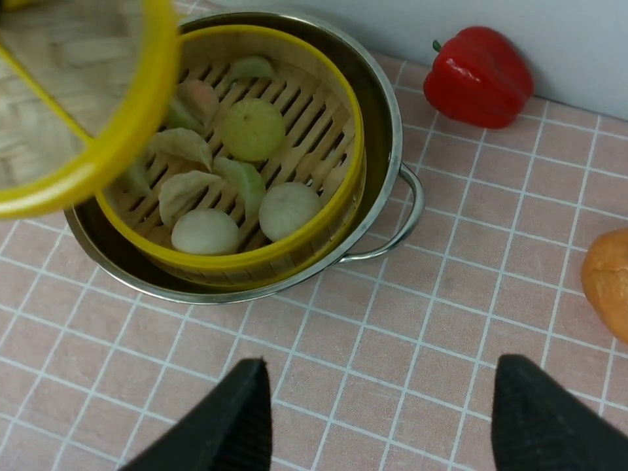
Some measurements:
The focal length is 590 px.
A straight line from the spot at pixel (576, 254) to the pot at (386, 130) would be 7.6 inches long.
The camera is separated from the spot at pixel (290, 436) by 18.2 inches.
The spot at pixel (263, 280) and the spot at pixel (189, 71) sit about 8.3 inches from each other.
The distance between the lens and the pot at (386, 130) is 19.2 inches.
